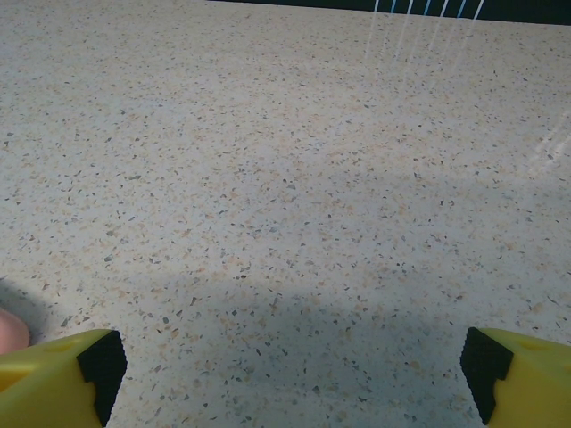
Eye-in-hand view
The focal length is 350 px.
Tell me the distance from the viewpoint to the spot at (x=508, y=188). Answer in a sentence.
Along the camera's viewing axis, the spot at (x=508, y=188) is 22.8 centimetres out.
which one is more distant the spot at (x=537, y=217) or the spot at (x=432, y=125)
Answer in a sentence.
Given the spot at (x=537, y=217) and the spot at (x=432, y=125), the farther one from the lens is the spot at (x=432, y=125).
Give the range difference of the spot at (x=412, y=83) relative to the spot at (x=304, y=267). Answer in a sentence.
In this image, the spot at (x=412, y=83) is behind the spot at (x=304, y=267) by roughly 11.5 centimetres.
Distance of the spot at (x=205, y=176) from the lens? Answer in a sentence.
The spot at (x=205, y=176) has a depth from the camera of 22.8 centimetres.
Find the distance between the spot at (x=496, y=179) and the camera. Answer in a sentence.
The spot at (x=496, y=179) is at a depth of 23.2 centimetres.
